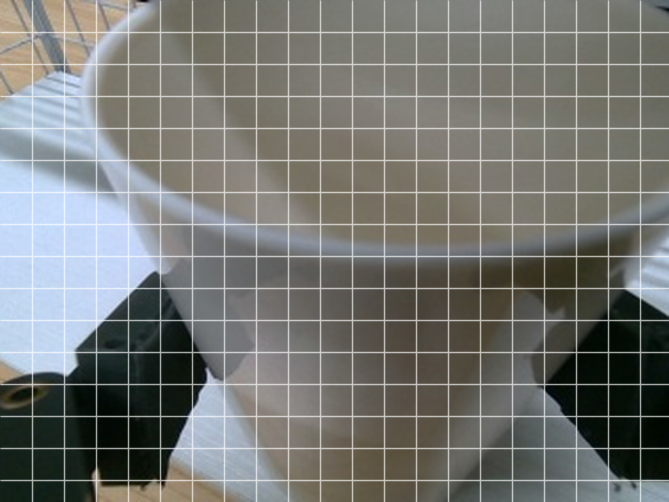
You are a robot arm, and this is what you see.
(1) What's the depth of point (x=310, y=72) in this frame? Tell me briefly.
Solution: Roughly 7.5 centimetres.
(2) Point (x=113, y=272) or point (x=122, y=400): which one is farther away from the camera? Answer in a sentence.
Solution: Point (x=113, y=272), it's more distant.
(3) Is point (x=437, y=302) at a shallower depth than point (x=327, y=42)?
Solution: yes
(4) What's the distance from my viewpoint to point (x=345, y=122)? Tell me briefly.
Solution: Somewhere near 8.3 centimetres.
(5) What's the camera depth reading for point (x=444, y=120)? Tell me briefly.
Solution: Looks like 8.0 centimetres.
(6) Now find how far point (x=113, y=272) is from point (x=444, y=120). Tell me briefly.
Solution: Estimated: 13.6 centimetres.
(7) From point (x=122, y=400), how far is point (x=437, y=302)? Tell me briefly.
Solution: Just about 5.2 centimetres.
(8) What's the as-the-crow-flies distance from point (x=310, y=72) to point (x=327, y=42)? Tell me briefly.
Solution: Looks like 0.5 centimetres.
